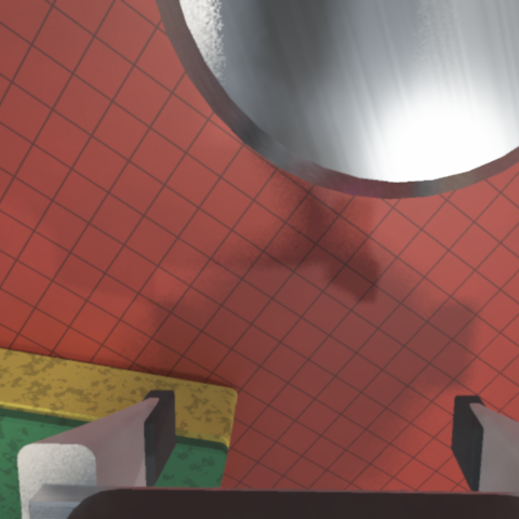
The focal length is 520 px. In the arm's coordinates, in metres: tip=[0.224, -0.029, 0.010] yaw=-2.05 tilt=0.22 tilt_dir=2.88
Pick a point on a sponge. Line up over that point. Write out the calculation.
Sponge: at (79, 397)
Going straight down, the gripper lands at: (308, 308)
Gap right in the picture ≈ -0.087 m
Gap up in the picture ≈ -0.026 m
Picture right, in the arm's axes = (cos(yaw), sin(yaw)) = (cos(-2.05), sin(-2.05)) = (-0.461, -0.887)
Picture up, in the arm's axes = (-sin(yaw), cos(yaw)) = (0.887, -0.461)
Move = gap right × picture right + gap up × picture up = -0.087 × (-0.461, -0.887) + (-0.026) × (0.887, -0.461) = (0.017, 0.089) m
New position = tip + move = (0.224, -0.029) + (0.017, 0.089) = (0.241, 0.060) m
Length of the move = √(0.017² + 0.089²) = 0.091 m
Lined up to begin with (within 0.02 m)? 0.091 ≥ 0.02, so no
